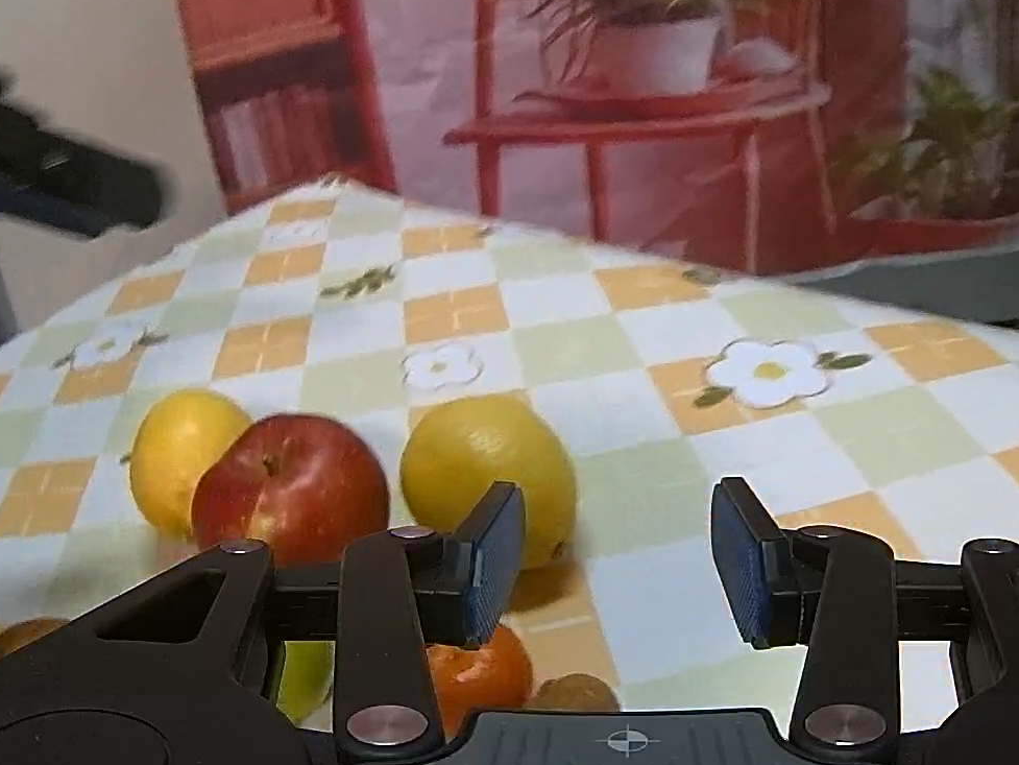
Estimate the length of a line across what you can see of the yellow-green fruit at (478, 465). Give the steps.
True span: about 5.9 cm
Endpoints: (411, 436), (576, 507)
Span in the image = sqrt((576 - 411)^2 + (507 - 436)^2) = 180 px
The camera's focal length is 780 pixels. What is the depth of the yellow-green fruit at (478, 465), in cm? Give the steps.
Distance from the camera = focal length * true span / span in the image = 780 * 5.9 / 180 = 25.6 cm
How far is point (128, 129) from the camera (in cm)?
101.4
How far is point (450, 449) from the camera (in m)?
0.241
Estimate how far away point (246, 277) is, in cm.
48.5
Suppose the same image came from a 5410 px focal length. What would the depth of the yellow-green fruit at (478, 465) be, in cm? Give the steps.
Distance from the camera = focal length * true span / span in the image = 5410 * 5.9 / 180 = 177.3 cm
